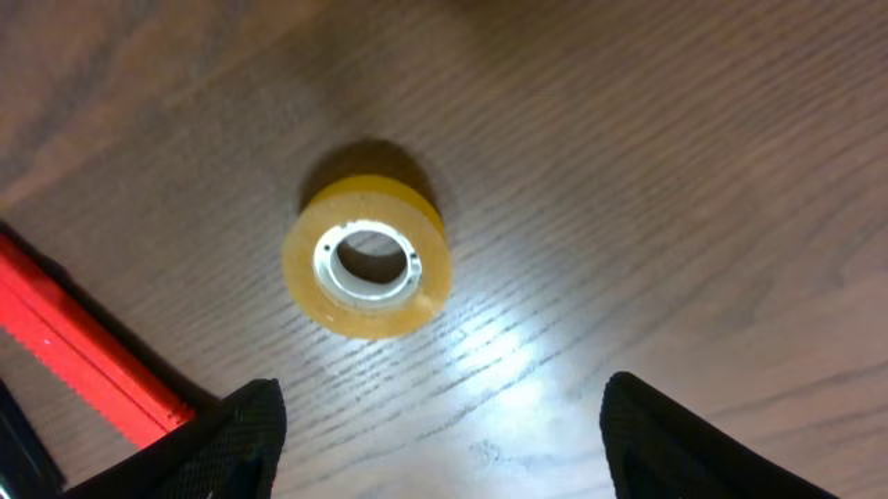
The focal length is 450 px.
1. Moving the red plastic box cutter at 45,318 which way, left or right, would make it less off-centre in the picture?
Right.
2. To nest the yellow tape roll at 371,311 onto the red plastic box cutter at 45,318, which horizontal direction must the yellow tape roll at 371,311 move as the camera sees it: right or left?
Left.
